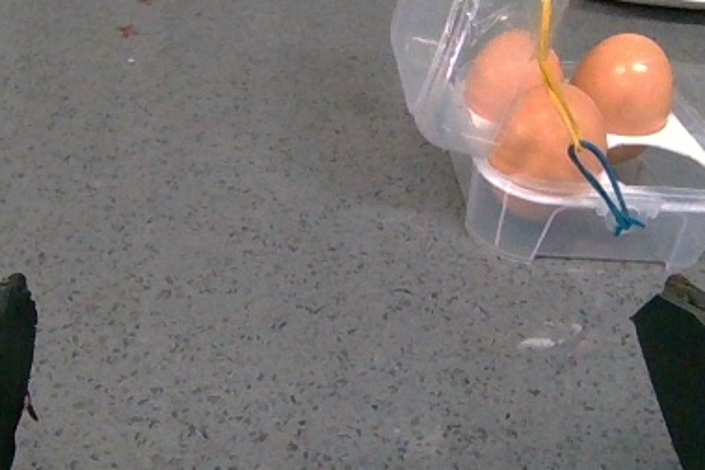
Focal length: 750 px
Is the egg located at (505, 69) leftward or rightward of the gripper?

right

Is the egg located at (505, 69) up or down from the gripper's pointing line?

down

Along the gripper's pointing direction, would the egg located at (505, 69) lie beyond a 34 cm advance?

nope

